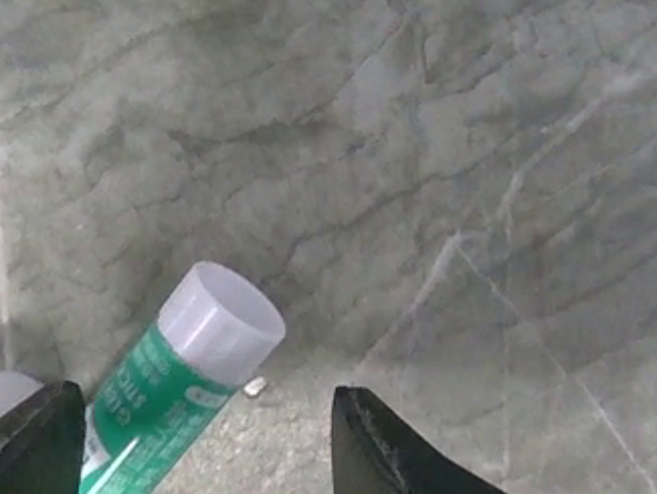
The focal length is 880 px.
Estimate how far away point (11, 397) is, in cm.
16.5
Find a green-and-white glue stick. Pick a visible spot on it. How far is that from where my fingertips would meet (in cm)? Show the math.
Where the fingertips would meet: at (206, 398), depth ≈ 14.9 cm
Green-and-white glue stick: at (215, 333), depth ≈ 14.5 cm
Ahead = object depth - fingertip depth = 14.5 - 14.9 = -0.4 cm
Right of the fingertips ≈ 0.2 cm
Down from the fingertips ≈ -1.1 cm
Straight-line distance = √(ahead² + right² + down²) = √((-0.4)² + 0.2² + (-1.1)²) = 1.2 cm
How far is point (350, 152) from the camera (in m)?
0.15
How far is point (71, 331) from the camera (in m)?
0.17
